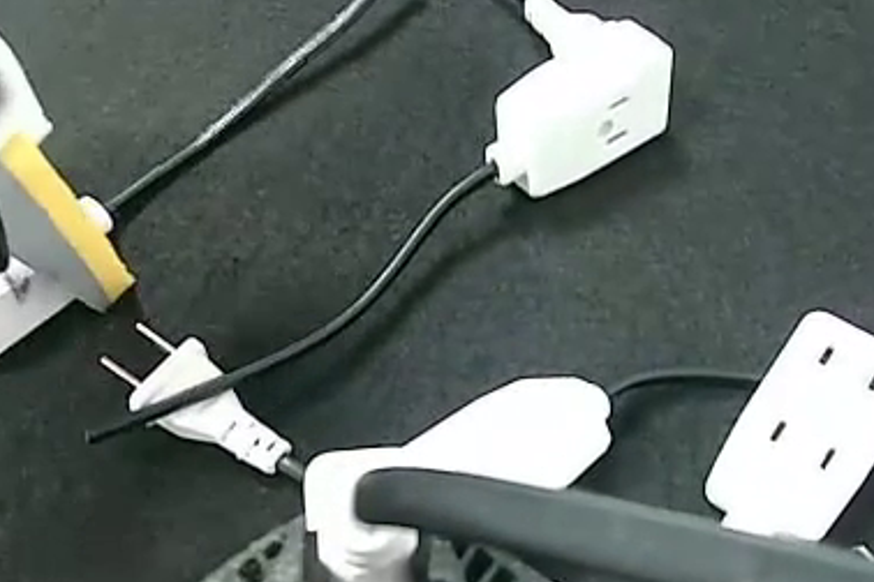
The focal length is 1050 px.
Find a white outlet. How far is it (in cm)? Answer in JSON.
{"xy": [828, 407], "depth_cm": 23.3}
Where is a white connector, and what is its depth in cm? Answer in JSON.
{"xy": [590, 105], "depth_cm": 28.1}
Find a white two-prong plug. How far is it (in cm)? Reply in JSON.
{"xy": [220, 423], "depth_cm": 25.7}
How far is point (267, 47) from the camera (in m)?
0.334
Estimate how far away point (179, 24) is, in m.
0.342
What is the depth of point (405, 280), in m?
0.285
